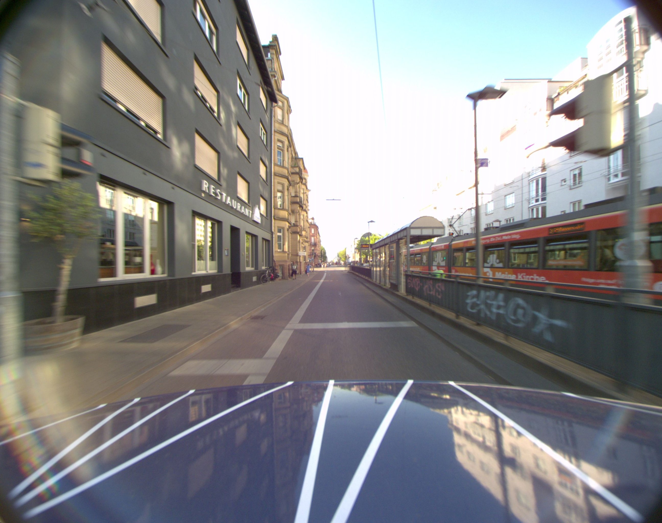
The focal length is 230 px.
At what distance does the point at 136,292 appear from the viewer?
232 inches

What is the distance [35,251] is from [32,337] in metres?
1.44

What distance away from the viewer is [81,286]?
4.56 meters

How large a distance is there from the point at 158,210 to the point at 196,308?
136 inches

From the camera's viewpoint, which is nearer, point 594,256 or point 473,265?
point 473,265

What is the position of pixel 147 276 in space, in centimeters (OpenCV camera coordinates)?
(-532, 37, 669)

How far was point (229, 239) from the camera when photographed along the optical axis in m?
11.5

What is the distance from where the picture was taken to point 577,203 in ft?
63.2

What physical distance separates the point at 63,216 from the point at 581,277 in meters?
13.1

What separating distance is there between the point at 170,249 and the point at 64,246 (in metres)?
2.93

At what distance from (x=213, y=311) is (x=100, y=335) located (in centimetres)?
305

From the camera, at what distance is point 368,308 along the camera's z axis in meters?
8.81

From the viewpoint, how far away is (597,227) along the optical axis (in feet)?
23.2

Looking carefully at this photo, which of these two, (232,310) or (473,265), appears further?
(232,310)

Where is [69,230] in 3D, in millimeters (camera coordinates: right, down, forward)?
(-4409, -557, 3892)

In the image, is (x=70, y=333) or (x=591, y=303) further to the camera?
(x=591, y=303)

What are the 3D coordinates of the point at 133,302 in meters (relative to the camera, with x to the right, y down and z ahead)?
(-4.90, 0.96, 5.74)

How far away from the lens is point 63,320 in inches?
167

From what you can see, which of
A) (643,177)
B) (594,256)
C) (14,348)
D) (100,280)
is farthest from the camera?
(643,177)

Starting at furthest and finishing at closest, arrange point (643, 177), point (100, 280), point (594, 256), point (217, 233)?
point (643, 177)
point (217, 233)
point (594, 256)
point (100, 280)

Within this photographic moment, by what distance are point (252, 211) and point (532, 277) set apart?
48.3 feet

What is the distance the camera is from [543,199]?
2224 centimetres

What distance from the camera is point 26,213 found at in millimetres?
3929
